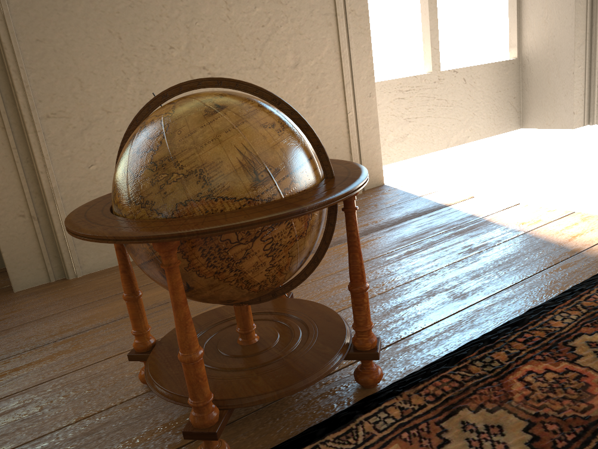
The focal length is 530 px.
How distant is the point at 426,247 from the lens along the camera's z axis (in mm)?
4082

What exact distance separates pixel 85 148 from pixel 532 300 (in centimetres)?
356

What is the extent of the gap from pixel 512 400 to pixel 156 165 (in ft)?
5.52

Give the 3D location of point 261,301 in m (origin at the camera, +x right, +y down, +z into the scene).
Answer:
(-0.17, 0.35, 2.42)

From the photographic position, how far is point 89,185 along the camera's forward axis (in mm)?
4467

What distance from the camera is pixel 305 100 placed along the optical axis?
17.9 ft

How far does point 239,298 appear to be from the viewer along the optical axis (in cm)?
215

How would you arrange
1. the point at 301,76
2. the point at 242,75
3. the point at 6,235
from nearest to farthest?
the point at 6,235, the point at 242,75, the point at 301,76

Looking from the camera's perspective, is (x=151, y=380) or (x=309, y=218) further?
(x=151, y=380)

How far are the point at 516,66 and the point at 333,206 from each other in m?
7.65

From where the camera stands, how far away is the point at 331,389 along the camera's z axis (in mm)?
2435

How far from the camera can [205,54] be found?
4811mm

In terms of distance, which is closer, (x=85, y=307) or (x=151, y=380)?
(x=151, y=380)

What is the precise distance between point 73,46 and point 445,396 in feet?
12.5

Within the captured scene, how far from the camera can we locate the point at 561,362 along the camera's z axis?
2350 mm

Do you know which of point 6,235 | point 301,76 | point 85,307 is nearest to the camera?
point 85,307

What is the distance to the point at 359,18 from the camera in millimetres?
5743

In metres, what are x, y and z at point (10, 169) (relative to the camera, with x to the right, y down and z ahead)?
(-2.29, -0.44, 4.21)

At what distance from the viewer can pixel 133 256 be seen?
6.87ft

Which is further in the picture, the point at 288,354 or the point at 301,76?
the point at 301,76

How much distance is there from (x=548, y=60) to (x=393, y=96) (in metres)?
2.82

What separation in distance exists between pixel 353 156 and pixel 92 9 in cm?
292

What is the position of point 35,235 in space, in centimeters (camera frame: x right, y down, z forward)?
(-218, 9, 439)
